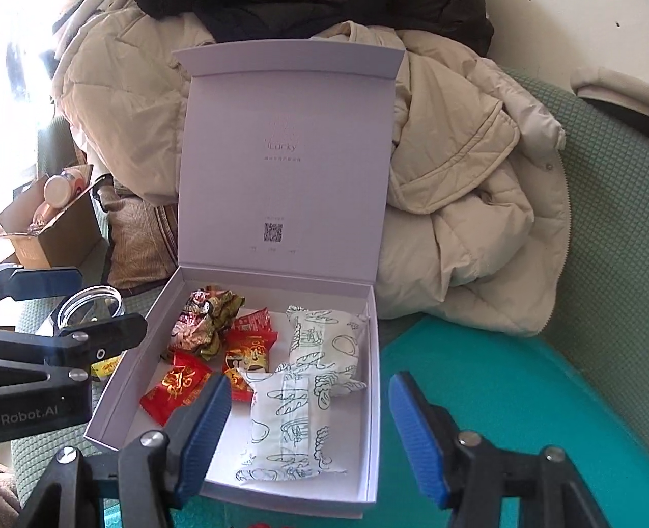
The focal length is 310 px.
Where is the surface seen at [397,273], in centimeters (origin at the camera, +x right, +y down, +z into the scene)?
(7.7, 0.9, 32.5)

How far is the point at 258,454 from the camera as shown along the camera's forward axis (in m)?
0.193

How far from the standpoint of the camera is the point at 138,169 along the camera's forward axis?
0.294 meters

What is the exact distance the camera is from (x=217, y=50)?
0.790ft

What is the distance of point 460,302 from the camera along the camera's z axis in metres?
0.351

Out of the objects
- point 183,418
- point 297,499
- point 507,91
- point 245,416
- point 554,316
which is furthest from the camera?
point 554,316

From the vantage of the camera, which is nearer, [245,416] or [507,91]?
[245,416]

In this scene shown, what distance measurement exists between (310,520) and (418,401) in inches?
7.23

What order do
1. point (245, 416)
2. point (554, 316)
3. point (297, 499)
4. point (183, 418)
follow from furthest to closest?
point (554, 316), point (245, 416), point (297, 499), point (183, 418)

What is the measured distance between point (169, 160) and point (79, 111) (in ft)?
0.463

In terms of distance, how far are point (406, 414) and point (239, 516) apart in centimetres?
19.4

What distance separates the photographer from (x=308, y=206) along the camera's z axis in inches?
12.38

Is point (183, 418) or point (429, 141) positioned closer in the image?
point (183, 418)

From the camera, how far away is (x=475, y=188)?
346mm

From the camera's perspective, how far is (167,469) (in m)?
0.058

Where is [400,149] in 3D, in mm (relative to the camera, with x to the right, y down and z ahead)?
(86, -130, 328)

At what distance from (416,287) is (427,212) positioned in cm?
8.4

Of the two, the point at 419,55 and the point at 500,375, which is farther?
the point at 419,55

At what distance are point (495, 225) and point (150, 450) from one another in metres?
0.350

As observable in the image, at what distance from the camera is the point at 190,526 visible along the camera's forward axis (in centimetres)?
16.4

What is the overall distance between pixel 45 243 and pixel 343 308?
0.425 metres

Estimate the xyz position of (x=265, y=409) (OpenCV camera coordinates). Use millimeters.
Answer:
(-43, 107, 210)

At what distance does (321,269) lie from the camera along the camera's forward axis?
0.329m
